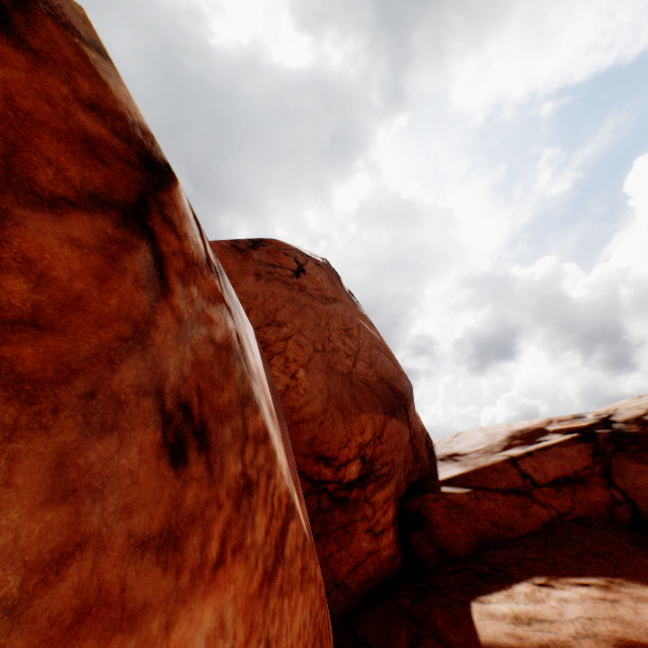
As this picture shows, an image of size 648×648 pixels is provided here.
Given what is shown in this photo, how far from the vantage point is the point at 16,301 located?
42.3 inches

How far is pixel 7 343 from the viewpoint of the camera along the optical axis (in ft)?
3.34

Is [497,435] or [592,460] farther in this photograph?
[497,435]

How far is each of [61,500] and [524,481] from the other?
12914 millimetres

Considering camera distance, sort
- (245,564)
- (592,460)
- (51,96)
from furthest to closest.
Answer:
1. (592,460)
2. (245,564)
3. (51,96)

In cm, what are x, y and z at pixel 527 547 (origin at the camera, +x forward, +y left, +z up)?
(867, -543, -598)

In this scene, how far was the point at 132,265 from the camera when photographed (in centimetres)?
150

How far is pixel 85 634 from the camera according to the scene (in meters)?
1.04

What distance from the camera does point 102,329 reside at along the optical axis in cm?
129

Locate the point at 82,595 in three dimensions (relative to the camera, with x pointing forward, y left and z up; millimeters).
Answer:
(1054, 785, -884)

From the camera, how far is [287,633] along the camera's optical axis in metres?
2.46

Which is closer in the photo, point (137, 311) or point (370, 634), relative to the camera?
point (137, 311)

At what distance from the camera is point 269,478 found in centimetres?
260

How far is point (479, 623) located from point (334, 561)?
3366 mm

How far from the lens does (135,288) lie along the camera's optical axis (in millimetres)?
1494

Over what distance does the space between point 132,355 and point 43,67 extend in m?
1.35

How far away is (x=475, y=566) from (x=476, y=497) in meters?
2.08

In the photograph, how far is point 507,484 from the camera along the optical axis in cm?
1052

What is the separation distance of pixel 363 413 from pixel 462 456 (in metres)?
6.01

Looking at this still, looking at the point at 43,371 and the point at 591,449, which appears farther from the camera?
the point at 591,449

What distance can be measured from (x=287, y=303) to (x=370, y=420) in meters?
4.14

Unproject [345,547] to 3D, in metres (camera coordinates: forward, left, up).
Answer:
(8.48, -0.57, -5.85)

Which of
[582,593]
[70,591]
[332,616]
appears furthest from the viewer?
[332,616]
